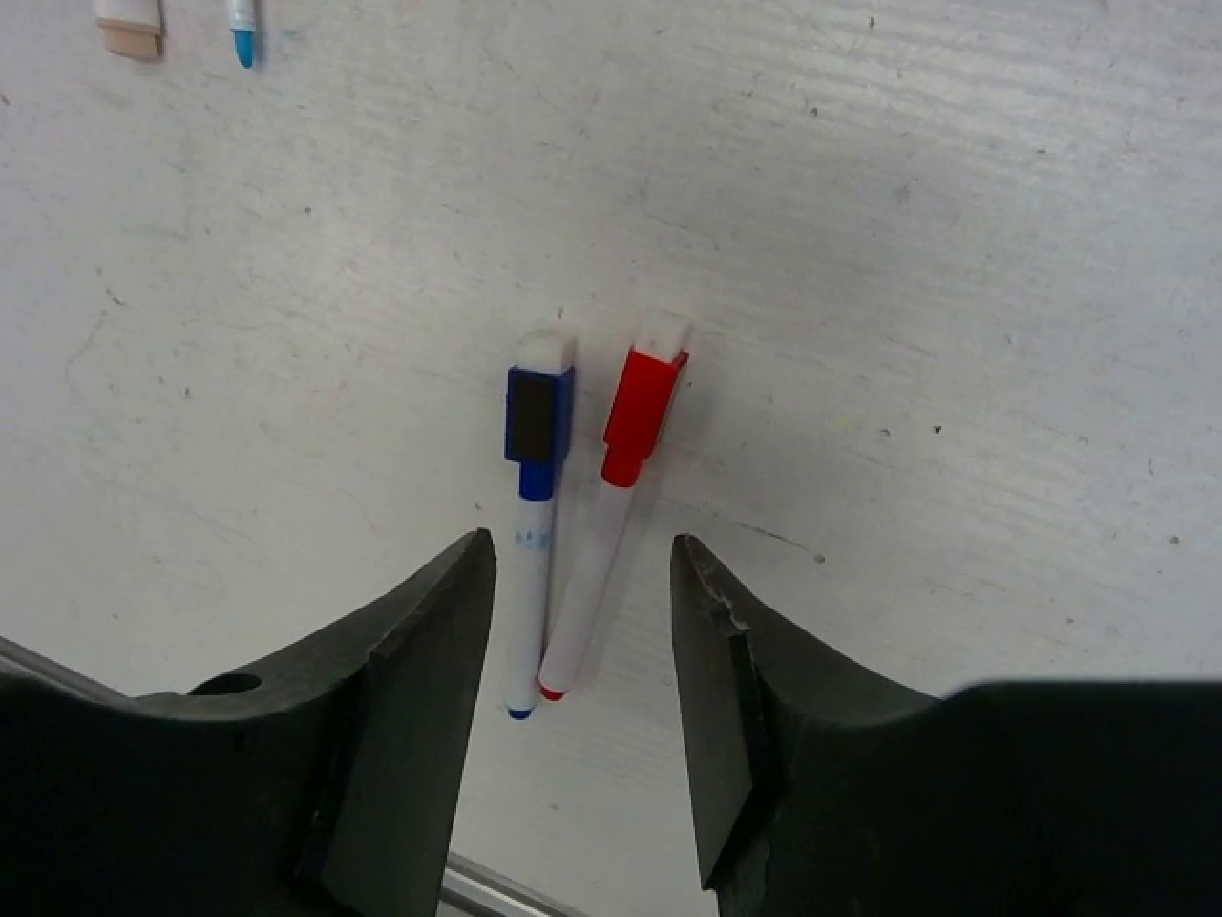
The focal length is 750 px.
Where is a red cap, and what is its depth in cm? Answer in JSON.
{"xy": [646, 381], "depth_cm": 16.6}
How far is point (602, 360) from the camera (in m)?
0.18
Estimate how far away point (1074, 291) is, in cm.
14.6
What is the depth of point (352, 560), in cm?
22.4
